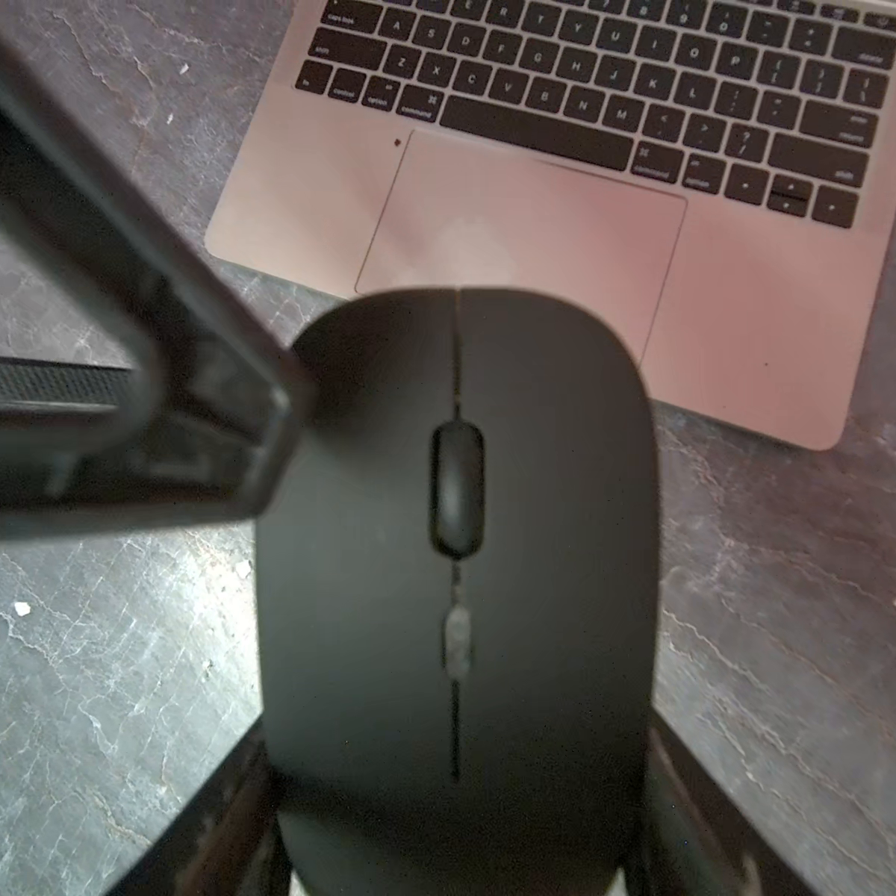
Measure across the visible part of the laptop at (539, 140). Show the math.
True size ~ 31.4 cm
Edges: (269, 75), (892, 227)
Size in the image = sqrt((892 - 269)**2 + (227 - 75)**2) = 641 px
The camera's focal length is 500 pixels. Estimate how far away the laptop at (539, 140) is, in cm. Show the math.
Distance = focal length * true size / size in the image = 500 * 31.4 / 641 = 24.5 cm
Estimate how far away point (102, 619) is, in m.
0.24
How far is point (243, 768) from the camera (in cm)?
7.4
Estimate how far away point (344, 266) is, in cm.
25.0
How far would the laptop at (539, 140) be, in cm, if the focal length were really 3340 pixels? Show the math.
Distance = focal length * true size / size in the image = 3340 * 31.4 / 641 = 163.6 cm
